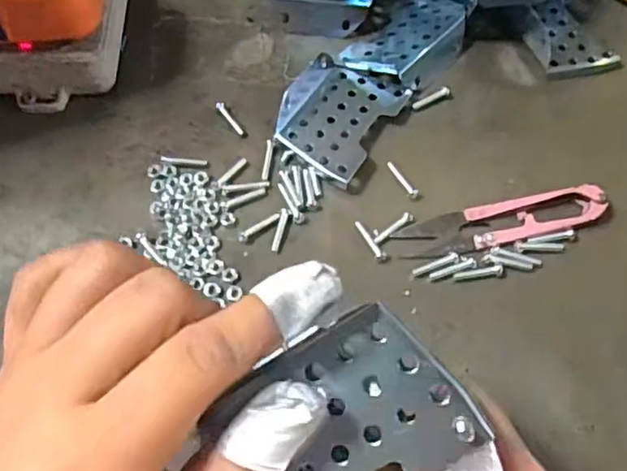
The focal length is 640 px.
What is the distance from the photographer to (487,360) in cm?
27.6

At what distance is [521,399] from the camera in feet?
0.88

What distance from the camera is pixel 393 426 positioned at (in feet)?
0.54

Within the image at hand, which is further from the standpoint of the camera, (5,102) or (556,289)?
(5,102)

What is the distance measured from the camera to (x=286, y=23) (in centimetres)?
35.9

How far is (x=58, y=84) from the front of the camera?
1.056 ft

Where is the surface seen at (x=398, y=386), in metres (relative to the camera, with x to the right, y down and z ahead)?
(0.022, 0.039, 0.164)

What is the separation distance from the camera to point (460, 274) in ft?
0.96

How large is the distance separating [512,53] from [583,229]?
0.12m

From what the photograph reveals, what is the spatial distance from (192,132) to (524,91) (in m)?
0.18

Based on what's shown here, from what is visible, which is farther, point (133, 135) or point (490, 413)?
point (133, 135)

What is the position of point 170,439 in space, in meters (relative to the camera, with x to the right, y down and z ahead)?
(-0.032, 0.046, 0.143)

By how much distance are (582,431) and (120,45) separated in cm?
29.5

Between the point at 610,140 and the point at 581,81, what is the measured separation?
0.133 ft

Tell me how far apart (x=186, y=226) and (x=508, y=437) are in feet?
0.59

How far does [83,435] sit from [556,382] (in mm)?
206

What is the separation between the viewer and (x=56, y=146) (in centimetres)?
32.1

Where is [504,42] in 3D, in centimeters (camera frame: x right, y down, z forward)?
(10.9, -11.0, 36.5)

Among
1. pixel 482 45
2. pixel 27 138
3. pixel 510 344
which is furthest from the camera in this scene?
pixel 482 45

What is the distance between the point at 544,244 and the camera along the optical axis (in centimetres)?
30.1

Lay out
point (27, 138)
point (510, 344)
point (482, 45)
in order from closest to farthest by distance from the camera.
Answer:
point (510, 344) → point (27, 138) → point (482, 45)

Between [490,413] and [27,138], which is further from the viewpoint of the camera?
[27,138]

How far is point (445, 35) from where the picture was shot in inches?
13.70
